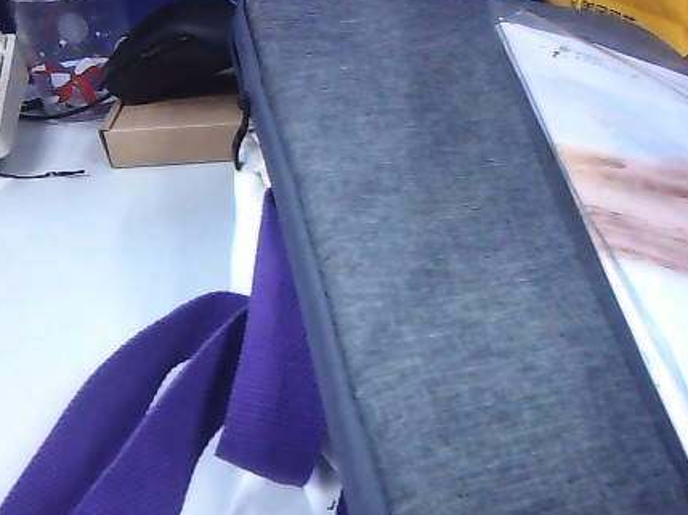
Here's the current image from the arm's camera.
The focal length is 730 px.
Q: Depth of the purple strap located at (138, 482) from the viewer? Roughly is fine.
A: 0.20 m.
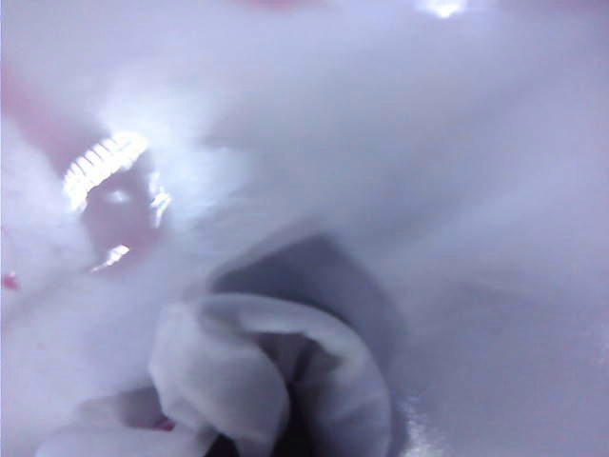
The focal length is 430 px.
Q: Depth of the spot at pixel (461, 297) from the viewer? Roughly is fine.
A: 0.10 m.
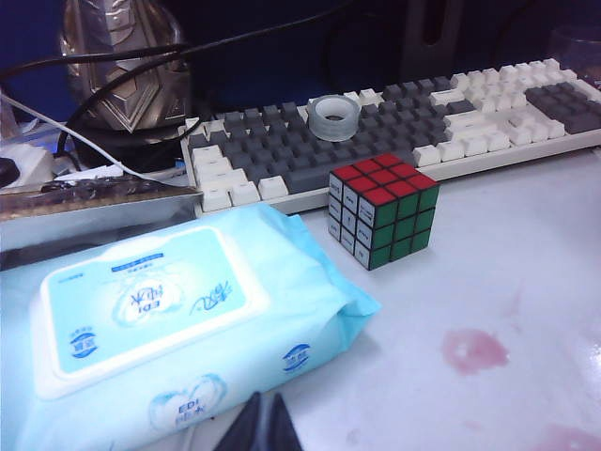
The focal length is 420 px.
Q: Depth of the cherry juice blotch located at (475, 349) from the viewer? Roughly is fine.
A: 0.25 m.
